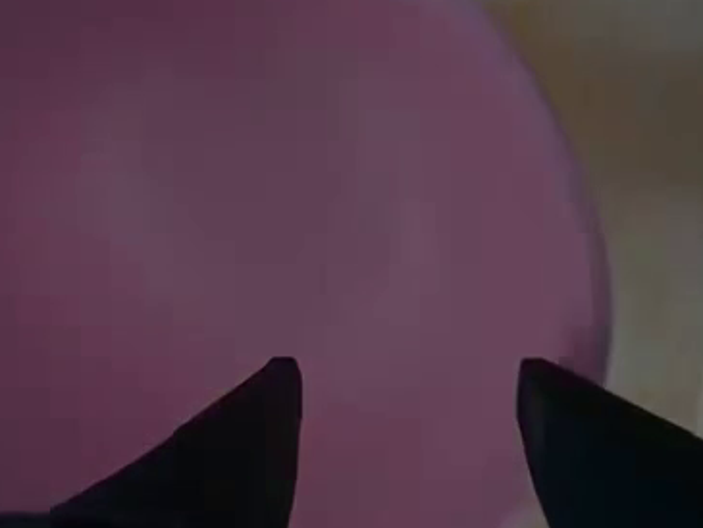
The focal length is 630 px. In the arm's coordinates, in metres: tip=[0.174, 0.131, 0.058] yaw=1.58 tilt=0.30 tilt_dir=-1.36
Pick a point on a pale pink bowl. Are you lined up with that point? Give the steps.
Pale pink bowl: at (166, 214)
Spot straight below the gripper: (444, 324)
Error right in the picture ≈ -0.075 m
Error up in the picture ≈ 0.013 m
Picture right, in the arm's axes = (cos(yaw), sin(yaw)) = (cos(1.58), sin(1.58)) = (-0.009, 1.000)
Picture up, in the arm's axes = (-sin(yaw), cos(yaw)) = (-1.000, -0.009)
Move = error right × picture right + error up × picture up = -0.075 × (-0.009, 1.000) + 0.013 × (-1.000, -0.009) = (-0.012, -0.075) m
Target = tip + move = (0.174, 0.131) + (-0.012, -0.075) = (0.162, 0.056) m
Length of the move = √((-0.012)² + (-0.075)²) = 0.076 m
Lined up (within 0.02 m)? 0.076 ≥ 0.02, so no
